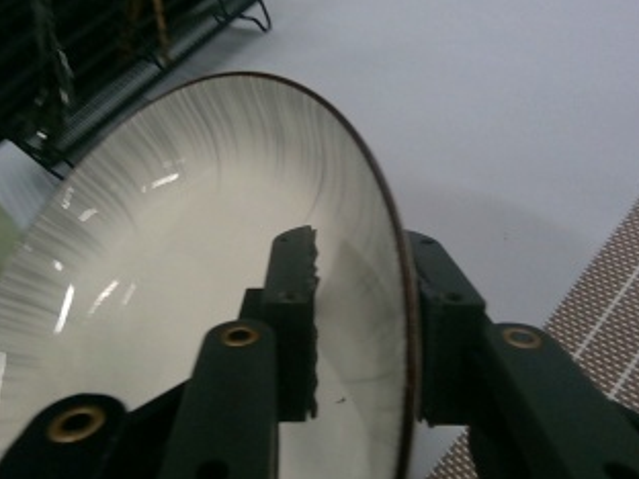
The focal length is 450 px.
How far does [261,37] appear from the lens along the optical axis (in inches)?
14.04

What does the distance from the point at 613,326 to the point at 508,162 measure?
0.081m

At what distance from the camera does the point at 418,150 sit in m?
0.216

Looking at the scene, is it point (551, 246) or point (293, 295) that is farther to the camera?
point (551, 246)

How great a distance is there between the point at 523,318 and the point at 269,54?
0.885 ft

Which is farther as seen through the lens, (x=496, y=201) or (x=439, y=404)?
(x=496, y=201)

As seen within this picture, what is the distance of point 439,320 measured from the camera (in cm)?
7.4

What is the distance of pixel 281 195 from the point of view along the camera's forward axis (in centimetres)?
16.2

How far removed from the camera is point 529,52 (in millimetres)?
233

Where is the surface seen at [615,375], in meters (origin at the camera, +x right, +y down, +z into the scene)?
(0.086, 0.040, 0.130)

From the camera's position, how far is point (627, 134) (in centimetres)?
18.0

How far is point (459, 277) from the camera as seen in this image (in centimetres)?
8.2

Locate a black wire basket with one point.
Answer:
[115,58]

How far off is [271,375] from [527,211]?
0.478ft

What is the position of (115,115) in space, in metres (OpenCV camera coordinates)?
(-0.139, -0.084, 0.300)

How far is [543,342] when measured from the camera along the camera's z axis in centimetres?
6.9

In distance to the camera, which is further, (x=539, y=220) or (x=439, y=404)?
(x=539, y=220)

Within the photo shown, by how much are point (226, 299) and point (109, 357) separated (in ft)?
0.195
